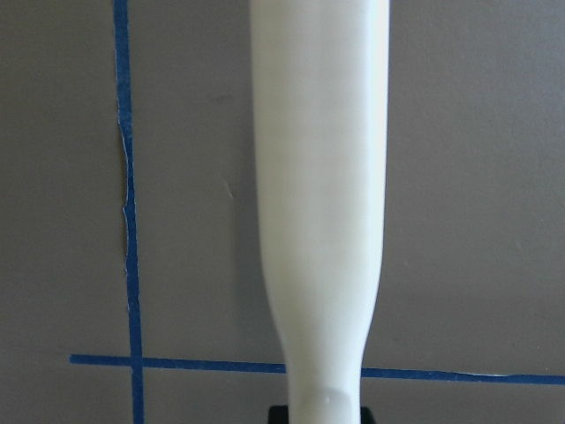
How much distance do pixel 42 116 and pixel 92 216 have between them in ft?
0.269

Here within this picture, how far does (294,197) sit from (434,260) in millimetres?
259

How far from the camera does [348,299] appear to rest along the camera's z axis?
111 millimetres

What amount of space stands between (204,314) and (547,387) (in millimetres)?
320

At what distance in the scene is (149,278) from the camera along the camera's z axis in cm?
33.9

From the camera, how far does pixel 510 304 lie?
0.347 metres

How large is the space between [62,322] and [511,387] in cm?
40.5

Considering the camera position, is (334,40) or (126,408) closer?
(334,40)

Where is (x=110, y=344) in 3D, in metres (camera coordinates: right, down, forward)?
(-0.151, 0.117, 0.357)

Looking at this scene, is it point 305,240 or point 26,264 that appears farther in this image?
point 26,264

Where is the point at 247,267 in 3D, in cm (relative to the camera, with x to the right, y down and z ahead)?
(-3.0, 4.7, 33.6)

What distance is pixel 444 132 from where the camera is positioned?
0.995ft

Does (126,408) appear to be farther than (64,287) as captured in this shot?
Yes

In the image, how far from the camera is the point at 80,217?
32.3cm

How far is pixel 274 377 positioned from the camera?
1.208 feet

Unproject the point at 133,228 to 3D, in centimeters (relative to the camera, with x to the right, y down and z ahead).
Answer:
(-11.9, 1.4, 32.6)

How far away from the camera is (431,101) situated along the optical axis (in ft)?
0.973

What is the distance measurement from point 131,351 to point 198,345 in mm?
59

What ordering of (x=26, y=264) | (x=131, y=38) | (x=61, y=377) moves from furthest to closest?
(x=61, y=377) → (x=26, y=264) → (x=131, y=38)

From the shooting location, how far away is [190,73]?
0.952 ft

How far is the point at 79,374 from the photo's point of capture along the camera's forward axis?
366 mm

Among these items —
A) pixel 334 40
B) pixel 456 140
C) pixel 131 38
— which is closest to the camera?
pixel 334 40
